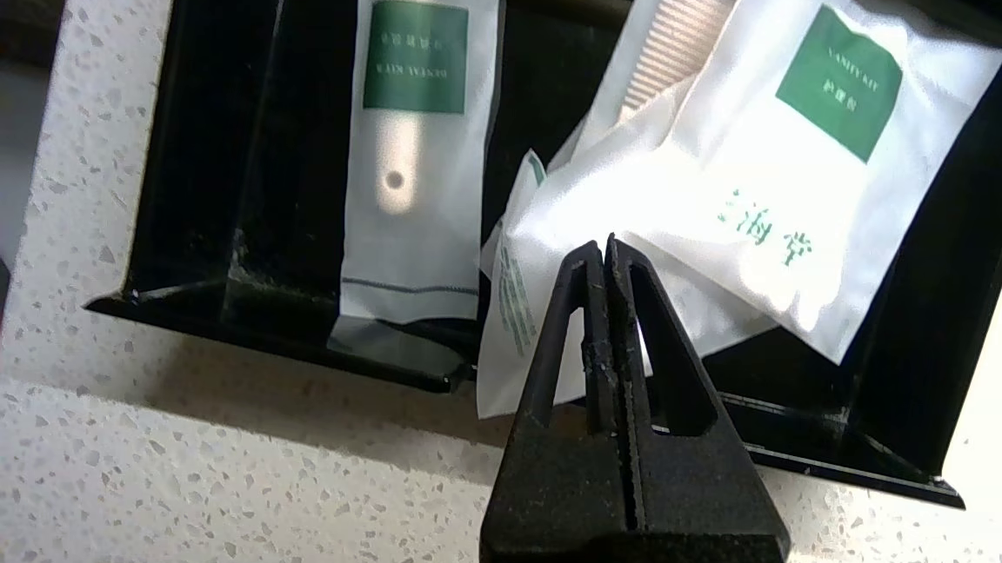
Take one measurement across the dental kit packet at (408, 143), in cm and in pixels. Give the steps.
Physical size ≈ 3.6 cm
Edges: (351, 140), (483, 148)
Size in pixels = √((483 - 351)² + (148 - 140)²) = 132 px
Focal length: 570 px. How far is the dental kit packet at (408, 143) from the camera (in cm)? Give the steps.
Depth = focal length × physical size / size in pixels = 570 × 3.6 / 132 = 15.5 cm
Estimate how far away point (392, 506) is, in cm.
18.3
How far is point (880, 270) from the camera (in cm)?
15.5
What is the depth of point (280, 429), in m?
0.180
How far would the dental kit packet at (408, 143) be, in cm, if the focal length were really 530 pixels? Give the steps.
Depth = focal length × physical size / size in pixels = 530 × 3.6 / 132 = 14.5 cm
